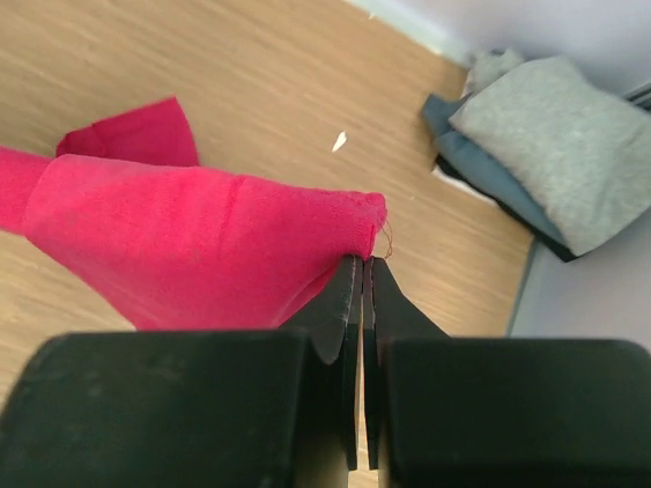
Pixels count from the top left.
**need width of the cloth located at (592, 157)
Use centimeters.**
~14.2 cm

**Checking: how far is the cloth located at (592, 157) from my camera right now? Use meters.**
~0.486 m

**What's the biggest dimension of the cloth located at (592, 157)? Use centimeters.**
~21.3 cm

